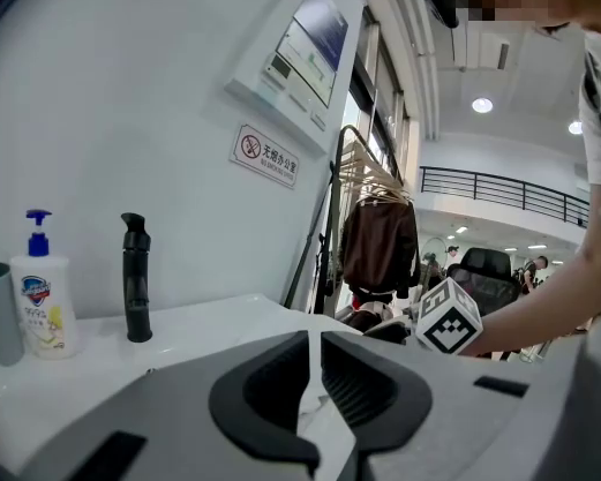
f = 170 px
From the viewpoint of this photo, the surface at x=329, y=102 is 587 mm away.
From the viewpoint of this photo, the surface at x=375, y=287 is 1153 mm away.
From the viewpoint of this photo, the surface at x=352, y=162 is 833 mm away.
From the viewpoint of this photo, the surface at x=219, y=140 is 376 mm away.
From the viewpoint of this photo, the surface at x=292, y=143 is 559 mm away.
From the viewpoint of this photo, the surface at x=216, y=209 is 410 mm away.
